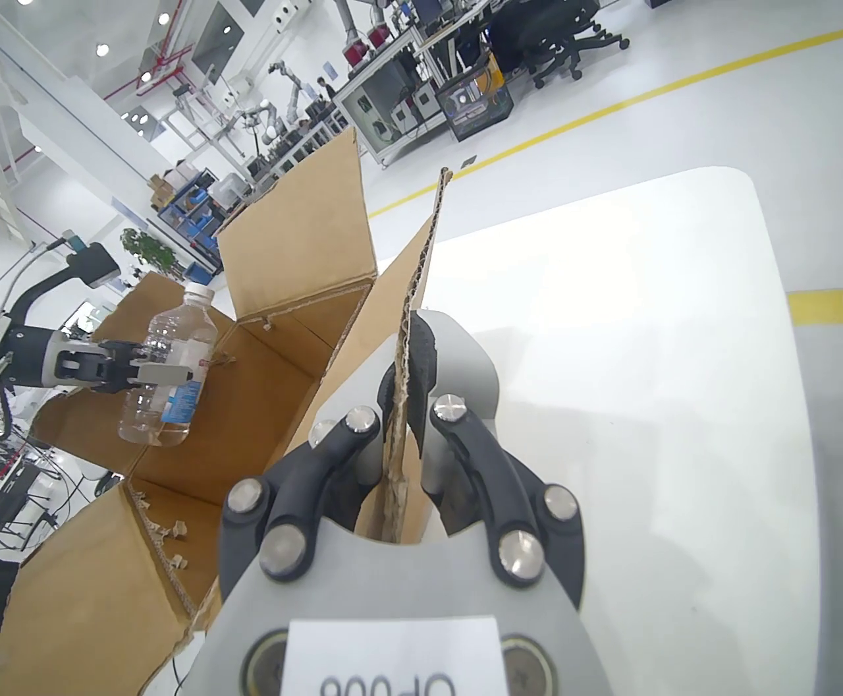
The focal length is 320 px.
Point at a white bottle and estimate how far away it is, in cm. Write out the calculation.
Position in the image: (182, 334)
Edge pixels: (148, 444), (196, 283)
Apparent span = sqrt((196 - 148)^2 + (444 - 283)^2) = 168 px
Real span: about 18.4 cm
Distance = focal length * real span / apparent span = 320 * 18.4 / 168 = 35.0 cm
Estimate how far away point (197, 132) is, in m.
5.439
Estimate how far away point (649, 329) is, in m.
0.253
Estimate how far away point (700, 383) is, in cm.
21.0
